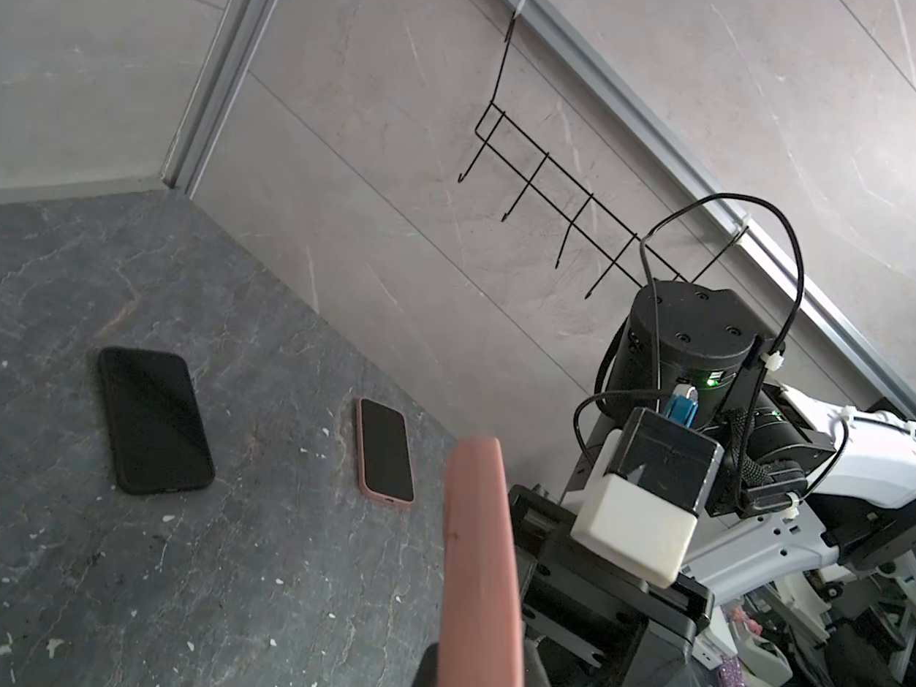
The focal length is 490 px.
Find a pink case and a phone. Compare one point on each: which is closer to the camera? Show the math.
Pink case: pixel (479, 644), depth ≈ 6.7 cm
Phone: pixel (162, 459), depth ≈ 43.5 cm
Compare the depths: 6.7 < 43.5
Closer: pink case
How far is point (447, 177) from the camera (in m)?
0.70
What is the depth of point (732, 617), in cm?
94.9
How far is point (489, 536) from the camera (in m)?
0.08
